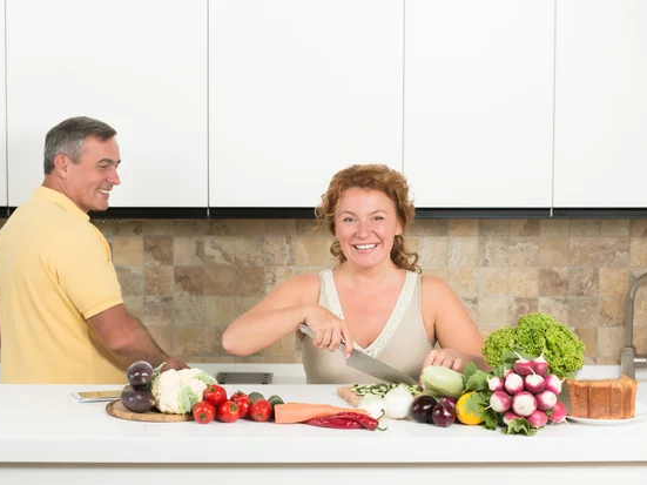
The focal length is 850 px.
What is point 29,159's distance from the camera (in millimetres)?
2726

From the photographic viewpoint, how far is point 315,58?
2719 millimetres

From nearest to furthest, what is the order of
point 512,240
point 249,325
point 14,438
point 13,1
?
point 14,438
point 249,325
point 13,1
point 512,240

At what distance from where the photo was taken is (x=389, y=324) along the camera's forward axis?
7.30 ft

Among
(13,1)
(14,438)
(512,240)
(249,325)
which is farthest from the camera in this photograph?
(512,240)

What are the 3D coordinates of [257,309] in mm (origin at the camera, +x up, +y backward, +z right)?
(-173, -2190, -170)

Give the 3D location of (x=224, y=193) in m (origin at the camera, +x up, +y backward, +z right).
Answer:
(0.16, -2.74, -0.32)

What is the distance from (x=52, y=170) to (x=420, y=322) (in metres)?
1.09

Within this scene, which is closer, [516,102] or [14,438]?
[14,438]

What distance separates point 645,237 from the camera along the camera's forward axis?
3191 mm

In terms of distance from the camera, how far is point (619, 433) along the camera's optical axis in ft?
4.83

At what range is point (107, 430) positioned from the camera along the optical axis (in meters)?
1.46

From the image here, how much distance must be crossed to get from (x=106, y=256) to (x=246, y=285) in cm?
102

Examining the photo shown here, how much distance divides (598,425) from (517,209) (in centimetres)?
132

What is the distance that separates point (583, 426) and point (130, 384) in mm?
826

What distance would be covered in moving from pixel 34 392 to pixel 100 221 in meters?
1.50

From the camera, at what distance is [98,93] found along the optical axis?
8.88ft

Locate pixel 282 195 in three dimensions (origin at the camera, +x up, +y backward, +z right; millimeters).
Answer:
(152, -2743, -133)

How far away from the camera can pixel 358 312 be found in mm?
2265

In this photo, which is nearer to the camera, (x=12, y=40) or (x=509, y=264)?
(x=12, y=40)

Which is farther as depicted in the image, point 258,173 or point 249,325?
point 258,173

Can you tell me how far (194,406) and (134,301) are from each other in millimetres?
1719

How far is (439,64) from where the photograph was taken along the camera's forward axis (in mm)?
2730
